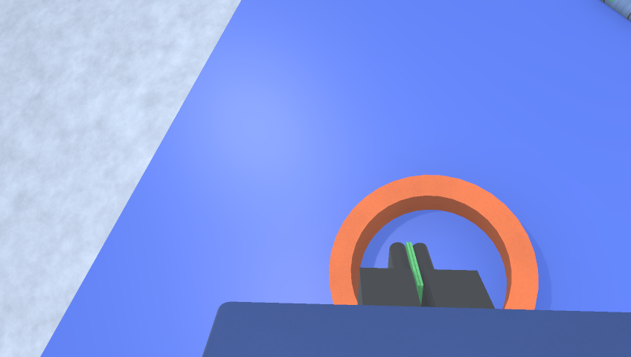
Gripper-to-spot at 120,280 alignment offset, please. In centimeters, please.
15.7 to the left, then 8.9 down
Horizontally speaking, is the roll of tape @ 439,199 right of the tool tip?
yes
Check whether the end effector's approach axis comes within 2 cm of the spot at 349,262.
no
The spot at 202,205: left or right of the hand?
left
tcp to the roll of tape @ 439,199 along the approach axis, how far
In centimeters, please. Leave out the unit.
8.9
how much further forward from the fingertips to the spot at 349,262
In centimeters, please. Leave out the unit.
6.9
